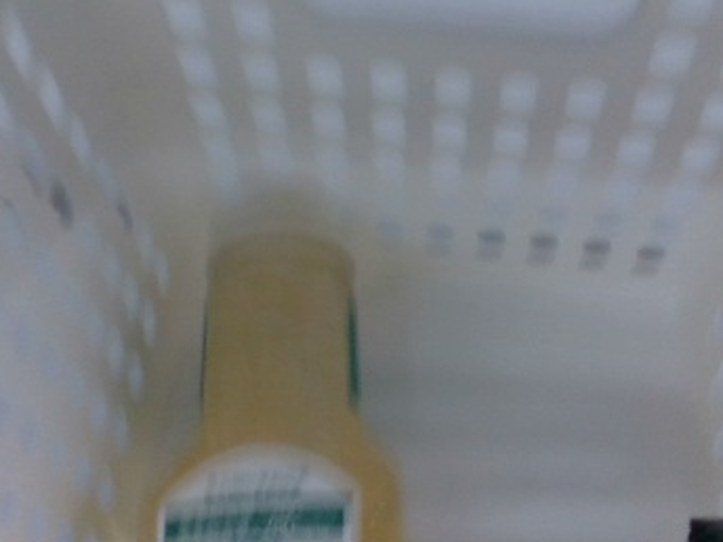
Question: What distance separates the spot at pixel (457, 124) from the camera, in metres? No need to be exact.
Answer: 0.24 metres

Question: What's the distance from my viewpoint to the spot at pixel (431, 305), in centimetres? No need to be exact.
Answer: 29 centimetres

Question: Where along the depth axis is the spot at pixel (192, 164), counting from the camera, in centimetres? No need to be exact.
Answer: 27 centimetres

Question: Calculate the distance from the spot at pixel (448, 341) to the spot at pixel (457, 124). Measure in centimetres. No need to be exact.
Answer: 8 centimetres

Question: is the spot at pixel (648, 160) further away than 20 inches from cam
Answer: no

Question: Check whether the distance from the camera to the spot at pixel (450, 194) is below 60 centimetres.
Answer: yes

